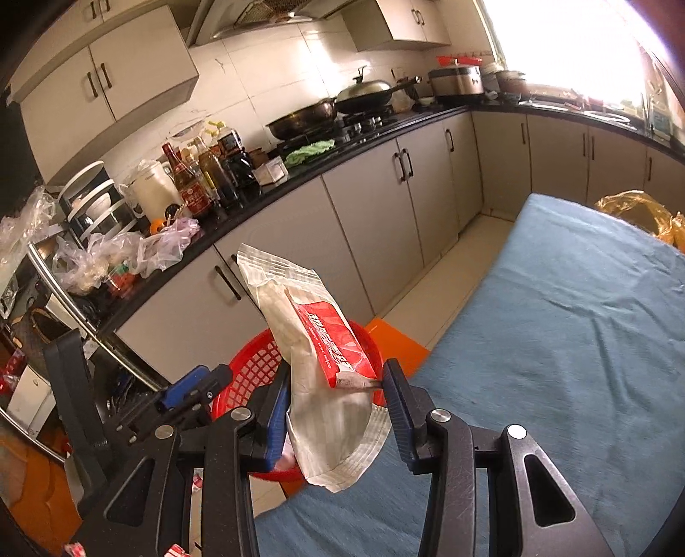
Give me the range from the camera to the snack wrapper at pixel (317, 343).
0.104m
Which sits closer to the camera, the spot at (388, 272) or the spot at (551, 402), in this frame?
The spot at (551, 402)
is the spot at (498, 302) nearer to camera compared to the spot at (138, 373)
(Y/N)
Y
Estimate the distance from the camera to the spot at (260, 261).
0.131m
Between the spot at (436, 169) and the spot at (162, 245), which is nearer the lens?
The spot at (162, 245)
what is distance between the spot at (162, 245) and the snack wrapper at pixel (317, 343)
0.628m
